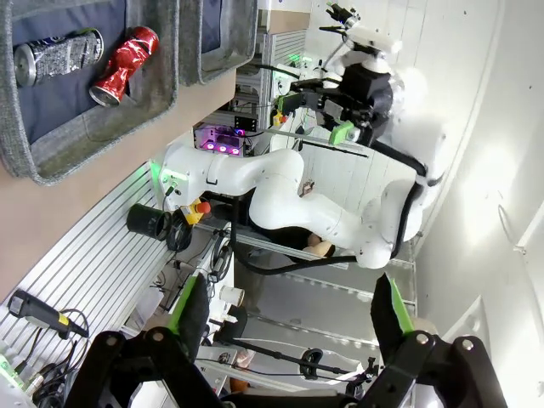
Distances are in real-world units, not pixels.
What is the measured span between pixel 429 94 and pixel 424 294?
2.161 metres

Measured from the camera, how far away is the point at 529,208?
156.9 cm

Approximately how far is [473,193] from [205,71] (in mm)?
2791

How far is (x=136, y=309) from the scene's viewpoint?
3.090ft

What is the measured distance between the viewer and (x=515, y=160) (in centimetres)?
182.5

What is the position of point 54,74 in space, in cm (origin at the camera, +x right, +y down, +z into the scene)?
(-24.4, -14.8, 25.5)

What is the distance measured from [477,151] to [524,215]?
1148 mm

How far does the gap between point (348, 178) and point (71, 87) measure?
11.427 feet

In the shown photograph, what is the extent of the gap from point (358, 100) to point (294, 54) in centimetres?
204.0

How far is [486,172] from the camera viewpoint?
2300 mm

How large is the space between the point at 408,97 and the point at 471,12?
2.905 meters

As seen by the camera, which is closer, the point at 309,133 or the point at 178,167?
the point at 178,167

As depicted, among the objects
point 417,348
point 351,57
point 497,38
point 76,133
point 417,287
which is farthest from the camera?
point 417,287

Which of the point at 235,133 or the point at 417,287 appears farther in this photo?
the point at 417,287

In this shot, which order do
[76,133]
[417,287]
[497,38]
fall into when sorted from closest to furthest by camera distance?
1. [76,133]
2. [497,38]
3. [417,287]

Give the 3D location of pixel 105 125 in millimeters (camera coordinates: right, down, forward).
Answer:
(-258, -126, 408)

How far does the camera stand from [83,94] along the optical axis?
13.95 inches

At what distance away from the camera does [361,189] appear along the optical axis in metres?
3.615

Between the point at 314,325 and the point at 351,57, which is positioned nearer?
the point at 351,57

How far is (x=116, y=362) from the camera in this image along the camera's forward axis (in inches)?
3.37

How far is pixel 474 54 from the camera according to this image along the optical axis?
2.353 metres

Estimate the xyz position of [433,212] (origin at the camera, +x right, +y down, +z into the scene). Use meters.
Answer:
(1.914, 0.056, 3.414)

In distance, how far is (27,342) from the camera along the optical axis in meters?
0.434
